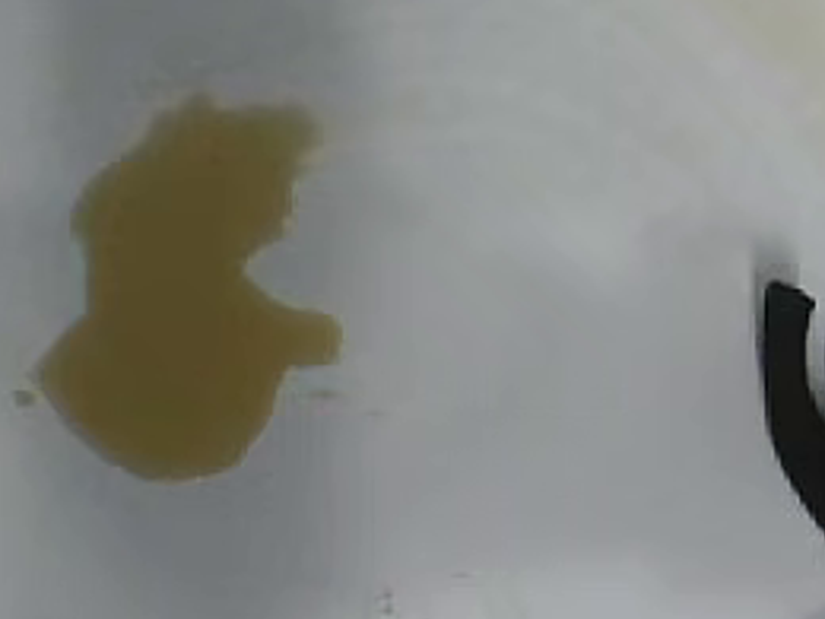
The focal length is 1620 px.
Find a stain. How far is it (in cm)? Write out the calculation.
Location: (179, 350)
Edges: (160, 478), (247, 110)
Size in the image = sqrt((247 - 160)^2 + (478 - 110)^2) = 378 px
Real size: about 6.8 cm
Depth = focal length * real size / size in the image = 1620 * 6.8 / 378 = 29.1 cm
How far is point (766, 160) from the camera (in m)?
0.27
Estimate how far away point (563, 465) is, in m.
0.28
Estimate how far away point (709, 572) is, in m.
0.27
